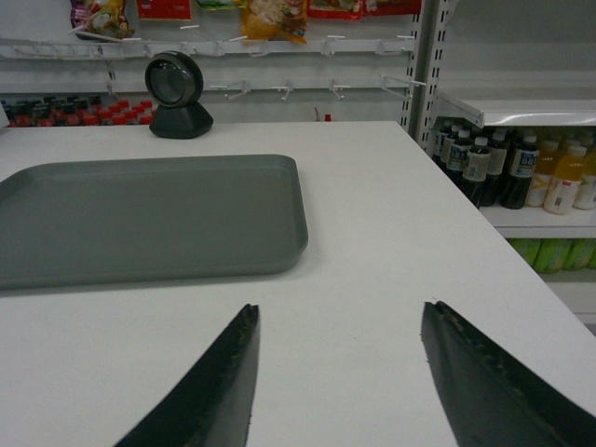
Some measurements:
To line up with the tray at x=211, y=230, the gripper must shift left.
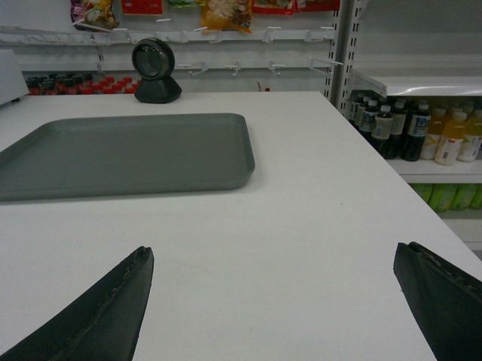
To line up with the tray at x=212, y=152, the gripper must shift left.
